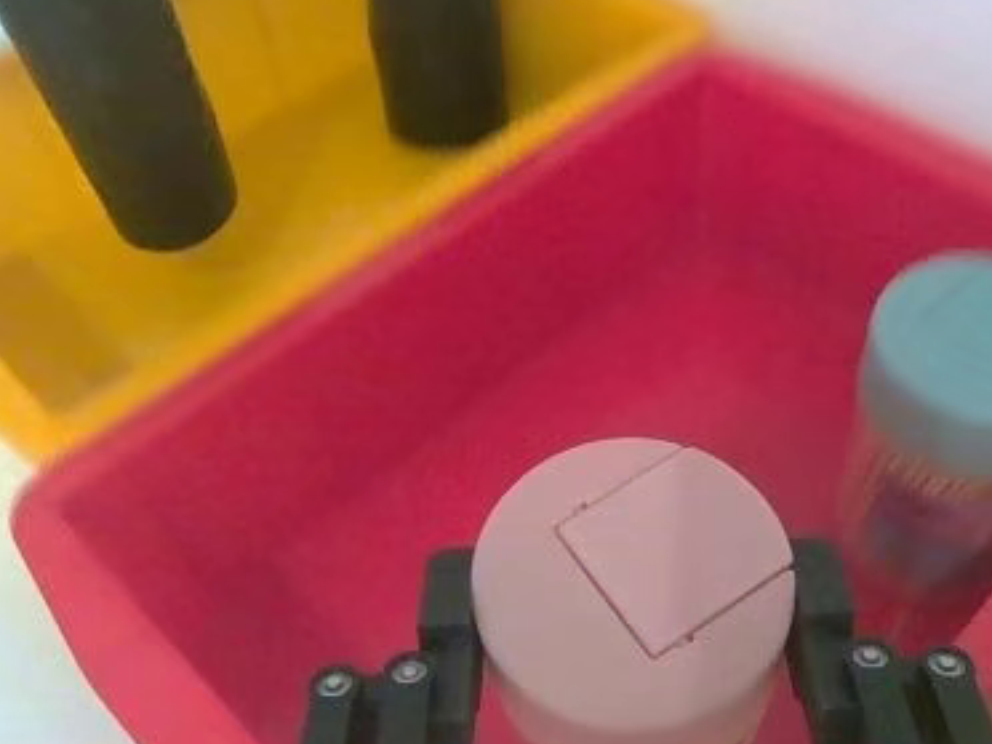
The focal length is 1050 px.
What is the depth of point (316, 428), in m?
0.271
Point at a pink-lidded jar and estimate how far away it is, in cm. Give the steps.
Position in the image: (630, 564)
Edge pixels: (478, 620), (790, 620)
Size in pixels = 790 - 478 = 312 px
Real size ~ 4.7 cm
Distance from the camera = focal length * real size / size in pixels = 1050 * 4.7 / 312 = 15.8 cm
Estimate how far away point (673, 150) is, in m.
0.333
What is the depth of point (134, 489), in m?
0.237
